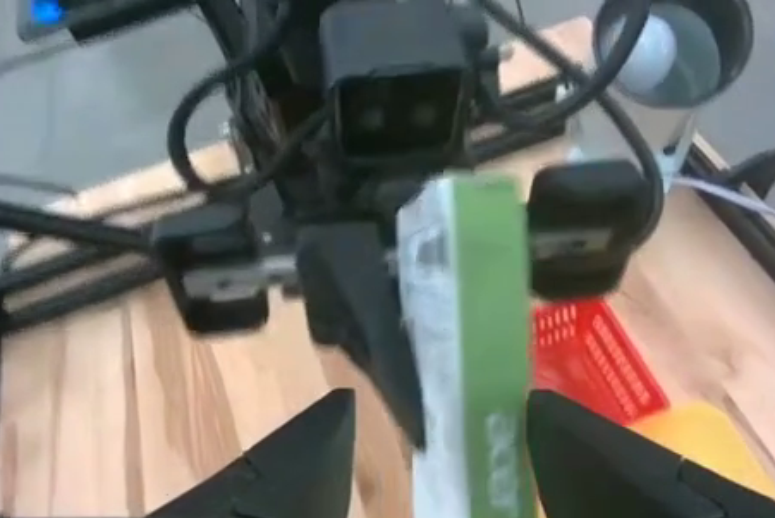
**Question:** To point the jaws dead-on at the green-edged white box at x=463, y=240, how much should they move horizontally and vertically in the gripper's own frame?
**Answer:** 0.4 cm right, 3.0 cm up

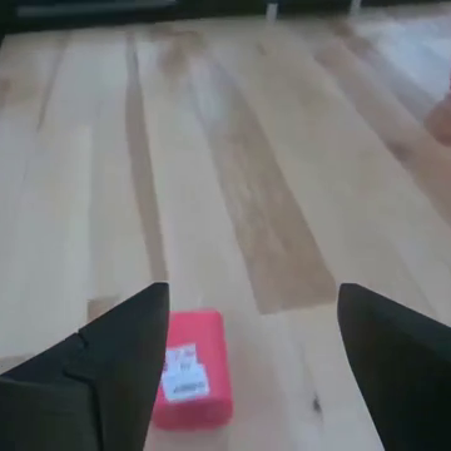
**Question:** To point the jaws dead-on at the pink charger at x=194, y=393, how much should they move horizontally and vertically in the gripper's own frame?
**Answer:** 1.8 cm left, 5.4 cm down

